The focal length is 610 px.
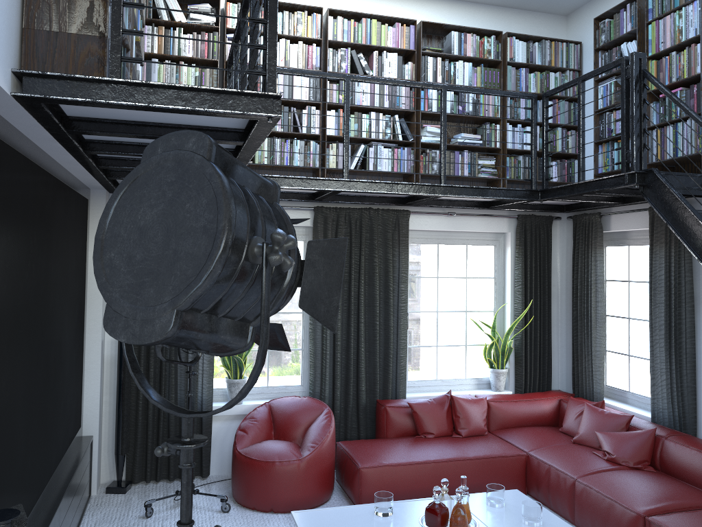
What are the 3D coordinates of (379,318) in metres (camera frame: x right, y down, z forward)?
(0.27, 0.74, 5.68)

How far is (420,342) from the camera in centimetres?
604

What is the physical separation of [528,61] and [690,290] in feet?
8.76

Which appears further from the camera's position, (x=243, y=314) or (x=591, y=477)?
(x=591, y=477)

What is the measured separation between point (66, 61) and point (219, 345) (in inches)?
64.4

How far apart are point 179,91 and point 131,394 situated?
3557mm

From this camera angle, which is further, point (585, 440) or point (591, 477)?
point (585, 440)

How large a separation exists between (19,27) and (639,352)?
538cm

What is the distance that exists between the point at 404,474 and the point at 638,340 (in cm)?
254

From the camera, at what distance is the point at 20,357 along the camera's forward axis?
2810mm

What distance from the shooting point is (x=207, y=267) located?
37.9 inches

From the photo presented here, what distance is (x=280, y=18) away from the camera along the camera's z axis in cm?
537

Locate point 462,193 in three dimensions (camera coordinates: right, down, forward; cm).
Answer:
(92, -38, 504)

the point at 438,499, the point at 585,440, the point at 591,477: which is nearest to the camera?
the point at 438,499

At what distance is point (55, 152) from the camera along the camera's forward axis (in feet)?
10.6

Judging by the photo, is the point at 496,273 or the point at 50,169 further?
the point at 496,273

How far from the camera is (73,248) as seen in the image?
163 inches

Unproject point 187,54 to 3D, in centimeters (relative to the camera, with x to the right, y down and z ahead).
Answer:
(-138, -155, 512)

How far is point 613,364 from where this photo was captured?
586 cm

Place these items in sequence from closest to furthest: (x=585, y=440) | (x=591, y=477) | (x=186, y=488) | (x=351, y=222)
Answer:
1. (x=186, y=488)
2. (x=591, y=477)
3. (x=585, y=440)
4. (x=351, y=222)

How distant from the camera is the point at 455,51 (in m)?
5.81

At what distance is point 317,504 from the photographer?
462 cm

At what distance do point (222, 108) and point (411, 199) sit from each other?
11.6ft
